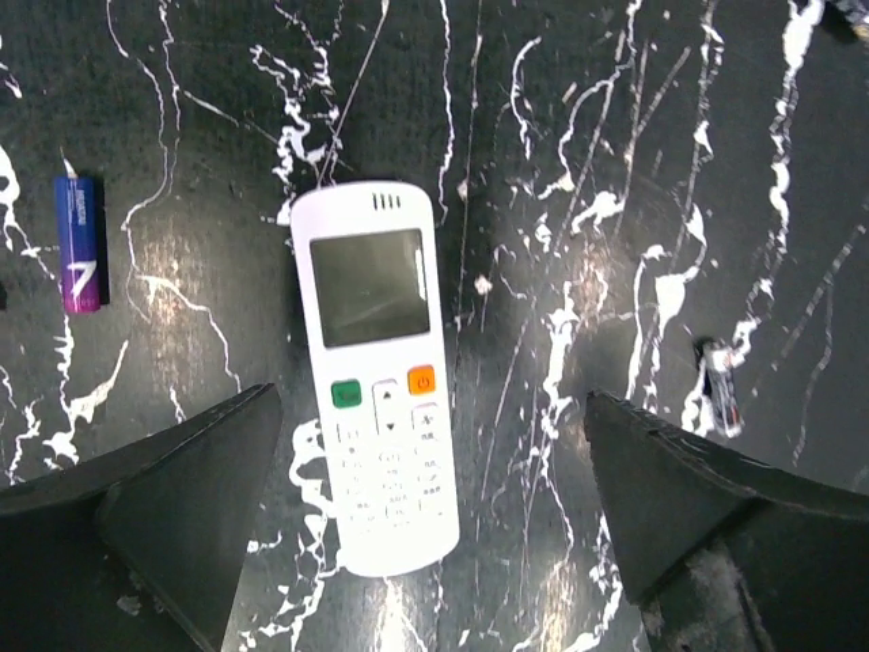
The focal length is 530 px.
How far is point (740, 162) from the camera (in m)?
0.209
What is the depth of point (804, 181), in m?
0.216
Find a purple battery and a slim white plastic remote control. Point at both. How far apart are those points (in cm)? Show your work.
Purple battery: at (74, 193), depth ~ 16.4 cm
Slim white plastic remote control: at (363, 237), depth ~ 16.9 cm
Offset in the image plane ~ 9.1 cm
Depth offset = 16.9 - 16.4 = 0.5 cm
Straight-line distance = sqrt(offset in the image plane**2 + depth offset**2) = sqrt(9.1**2 + 0.5**2) = 9.1 cm
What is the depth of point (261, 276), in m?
0.188
